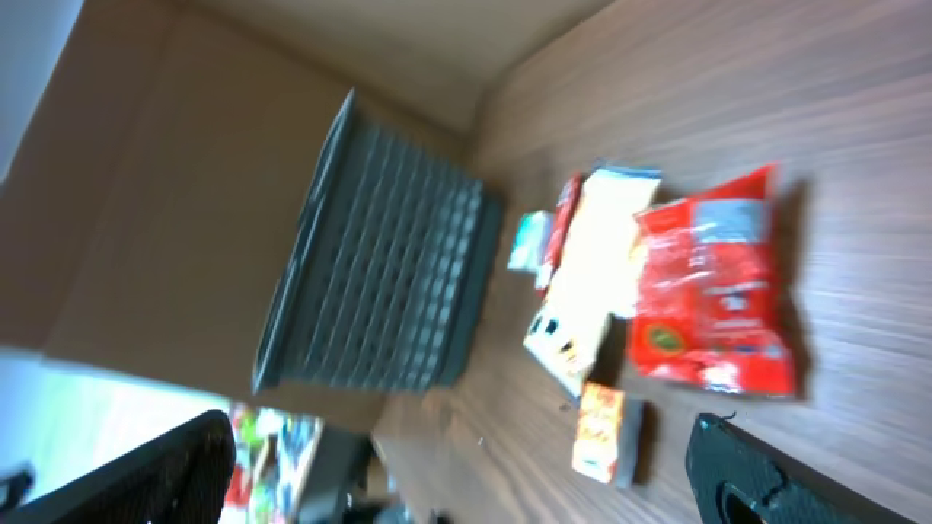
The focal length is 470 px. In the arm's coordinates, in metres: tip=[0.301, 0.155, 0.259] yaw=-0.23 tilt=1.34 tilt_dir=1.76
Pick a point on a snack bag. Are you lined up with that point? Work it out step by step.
Snack bag: pixel (707, 344)
Where the gripper would land if lowered vertically: right of the image
Gap right in the image ≈ -0.084 m
Gap up in the image ≈ 0.124 m
Image right, in the arm's axes = (cos(yaw), sin(yaw)) = (cos(-0.23), sin(-0.23)) = (0.974, -0.228)
Image up, in the arm's axes = (-sin(yaw), cos(yaw)) = (0.228, 0.974)
Move = gap right × image right + gap up × image up = -0.084 × (0.974, -0.228) + 0.124 × (0.228, 0.974) = (-0.054, 0.140) m
New position = tip + move = (0.301, 0.155) + (-0.054, 0.140) = (0.247, 0.295) m
Distance to move = √((-0.054)² + 0.140²) = 0.150 m
Lined up (within 0.02 m)? 0.150 ≥ 0.02, so no
